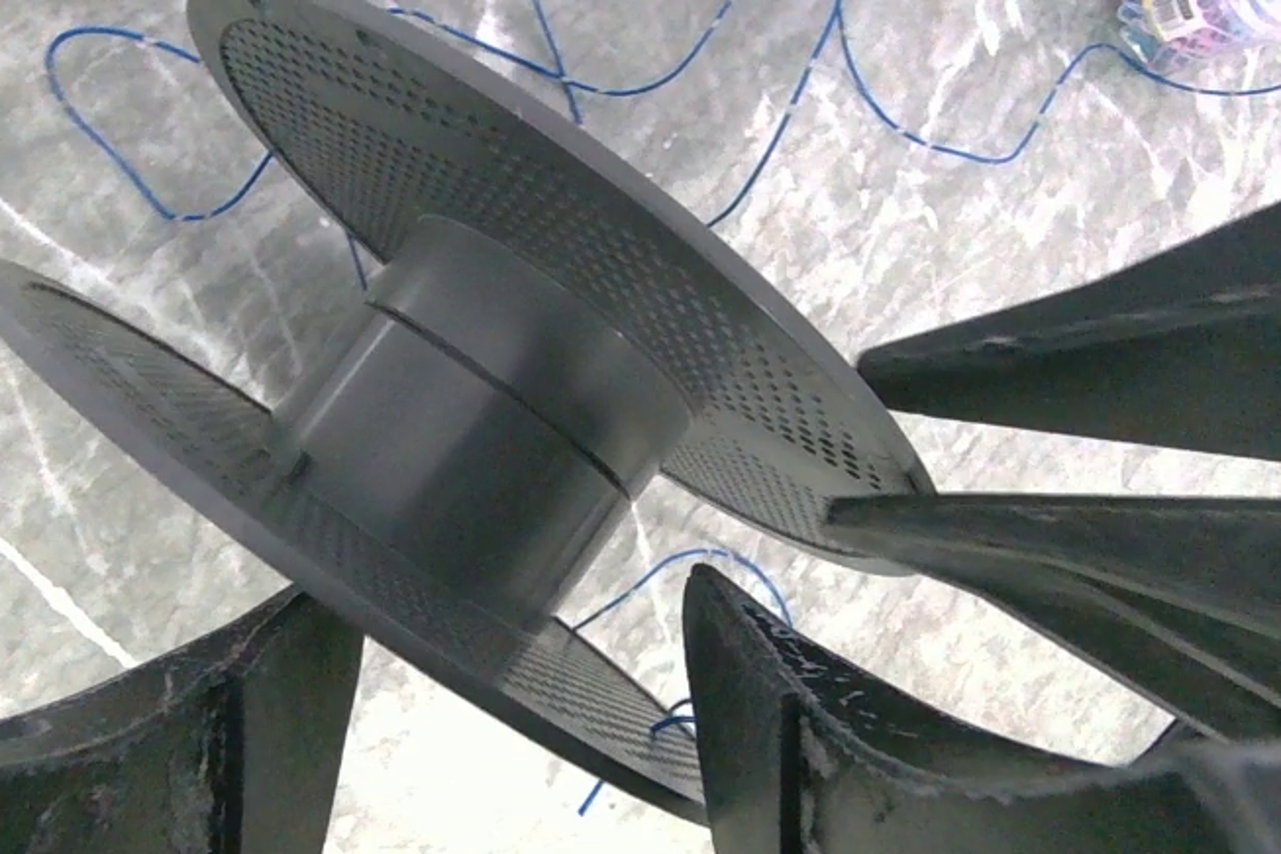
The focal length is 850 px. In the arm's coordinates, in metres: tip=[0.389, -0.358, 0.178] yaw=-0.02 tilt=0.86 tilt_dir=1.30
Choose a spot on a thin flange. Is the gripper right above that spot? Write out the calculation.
Thin flange: at (410, 138)
Spot straight below the gripper: (522, 575)
Error right in the picture ≈ -0.020 m
Error up in the picture ≈ 0.070 m
Picture right, in the arm's axes = (cos(yaw), sin(yaw)) = (cos(-0.02), sin(-0.02)) = (1.000, -0.020)
Picture up, in the arm's axes = (-sin(yaw), cos(yaw)) = (0.020, 1.000)
Move = error right · picture right + error up · picture up = -0.020 · (1.000, -0.020) + 0.070 · (0.020, 1.000) = (-0.019, 0.070) m
Goal = tip + move = (0.389, -0.358) + (-0.019, 0.070) = (0.370, -0.288) m
Distance to move = √((-0.019)² + 0.070²) = 0.073 m
Lined up (within 0.02 m)? 0.073 ≥ 0.02, so no
